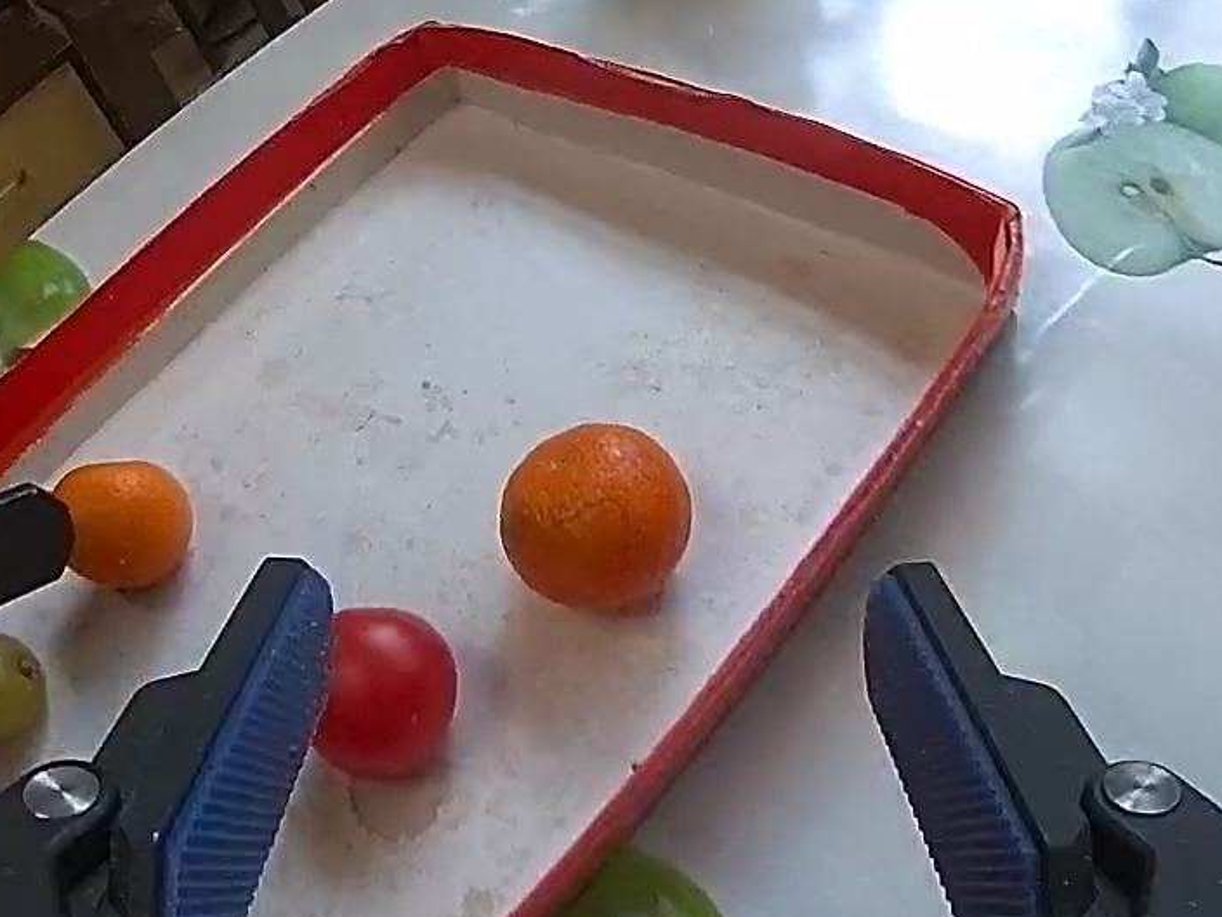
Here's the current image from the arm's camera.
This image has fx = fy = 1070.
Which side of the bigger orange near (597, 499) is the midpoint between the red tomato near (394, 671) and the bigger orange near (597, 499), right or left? Left.
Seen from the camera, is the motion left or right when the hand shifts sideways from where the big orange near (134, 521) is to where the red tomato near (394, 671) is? Right.
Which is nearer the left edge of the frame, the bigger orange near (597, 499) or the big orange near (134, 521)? The big orange.
